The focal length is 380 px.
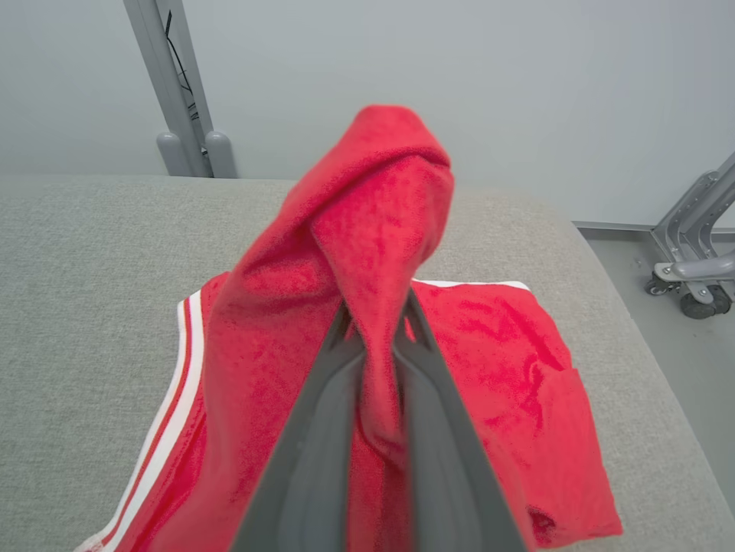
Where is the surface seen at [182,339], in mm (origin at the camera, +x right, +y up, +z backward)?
(-123, -42, -256)

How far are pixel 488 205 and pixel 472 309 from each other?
177 mm

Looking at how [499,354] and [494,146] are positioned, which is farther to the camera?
[494,146]

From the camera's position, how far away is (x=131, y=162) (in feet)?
2.142

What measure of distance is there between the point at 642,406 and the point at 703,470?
54 mm

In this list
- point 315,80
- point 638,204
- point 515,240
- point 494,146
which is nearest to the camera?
point 515,240

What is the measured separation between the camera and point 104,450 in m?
0.212

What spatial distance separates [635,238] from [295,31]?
838mm

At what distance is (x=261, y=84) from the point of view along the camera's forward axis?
1.870 feet

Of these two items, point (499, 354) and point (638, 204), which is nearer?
point (499, 354)

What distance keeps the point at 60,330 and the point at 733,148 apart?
1.030 m

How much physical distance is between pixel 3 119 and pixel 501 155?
812mm

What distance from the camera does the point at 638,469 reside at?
23.5cm

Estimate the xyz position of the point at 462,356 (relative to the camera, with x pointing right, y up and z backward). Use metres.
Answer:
(0.058, -0.049, -0.228)

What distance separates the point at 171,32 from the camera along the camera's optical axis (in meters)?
0.521

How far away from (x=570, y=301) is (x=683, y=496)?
153 millimetres

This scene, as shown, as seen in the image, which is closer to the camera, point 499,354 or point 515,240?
point 499,354

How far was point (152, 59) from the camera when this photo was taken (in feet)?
1.751

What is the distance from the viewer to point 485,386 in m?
0.218

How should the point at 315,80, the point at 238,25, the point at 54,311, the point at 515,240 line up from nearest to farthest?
1. the point at 54,311
2. the point at 515,240
3. the point at 238,25
4. the point at 315,80

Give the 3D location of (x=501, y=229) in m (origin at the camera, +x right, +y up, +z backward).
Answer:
(0.133, 0.046, -0.367)

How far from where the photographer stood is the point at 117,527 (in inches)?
7.39

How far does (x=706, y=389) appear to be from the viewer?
63.9 cm
